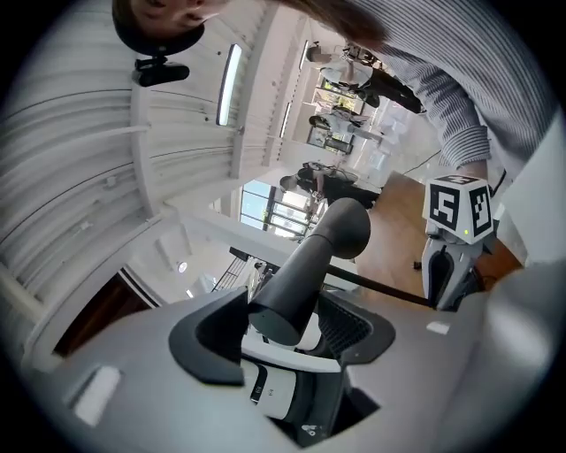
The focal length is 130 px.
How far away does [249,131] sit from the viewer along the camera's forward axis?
2712mm

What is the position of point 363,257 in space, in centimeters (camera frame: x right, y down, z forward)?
(50.9, 20.0, 74.1)

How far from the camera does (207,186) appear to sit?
2126mm

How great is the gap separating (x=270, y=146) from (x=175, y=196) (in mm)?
3452

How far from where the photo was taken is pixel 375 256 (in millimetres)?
629

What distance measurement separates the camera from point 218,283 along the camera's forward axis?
19.943ft

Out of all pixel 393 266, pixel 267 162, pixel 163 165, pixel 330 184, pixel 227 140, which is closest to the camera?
pixel 393 266

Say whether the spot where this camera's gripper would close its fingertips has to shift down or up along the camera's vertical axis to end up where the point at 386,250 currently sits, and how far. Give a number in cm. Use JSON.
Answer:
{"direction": "down", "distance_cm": 7.4}

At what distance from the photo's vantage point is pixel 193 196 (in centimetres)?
177.4

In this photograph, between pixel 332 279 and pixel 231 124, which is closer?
pixel 332 279

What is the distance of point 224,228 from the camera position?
4.411ft

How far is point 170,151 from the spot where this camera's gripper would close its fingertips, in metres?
1.995

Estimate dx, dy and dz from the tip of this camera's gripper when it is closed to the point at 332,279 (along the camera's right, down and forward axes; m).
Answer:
(0.536, 0.527, 1.203)

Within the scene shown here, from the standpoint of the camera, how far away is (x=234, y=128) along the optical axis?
1.844 m

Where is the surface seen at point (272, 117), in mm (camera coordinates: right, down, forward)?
(-280, -3316, 3444)

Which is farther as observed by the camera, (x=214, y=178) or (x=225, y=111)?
(x=214, y=178)

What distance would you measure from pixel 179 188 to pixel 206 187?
55.1 cm

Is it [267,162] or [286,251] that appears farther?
[267,162]

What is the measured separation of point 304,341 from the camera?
1.093 meters

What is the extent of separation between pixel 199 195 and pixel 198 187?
0.211 m

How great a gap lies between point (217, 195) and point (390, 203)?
228.5 cm

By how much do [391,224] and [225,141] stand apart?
2.698 m

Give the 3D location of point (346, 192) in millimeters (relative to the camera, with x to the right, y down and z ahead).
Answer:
(945, -478, 1822)

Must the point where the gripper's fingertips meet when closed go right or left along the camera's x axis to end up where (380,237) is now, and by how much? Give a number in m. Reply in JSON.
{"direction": "right", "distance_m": 0.535}

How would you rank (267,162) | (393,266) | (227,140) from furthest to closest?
(267,162) → (227,140) → (393,266)

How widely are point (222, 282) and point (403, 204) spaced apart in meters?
7.356

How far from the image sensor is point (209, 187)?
2139mm
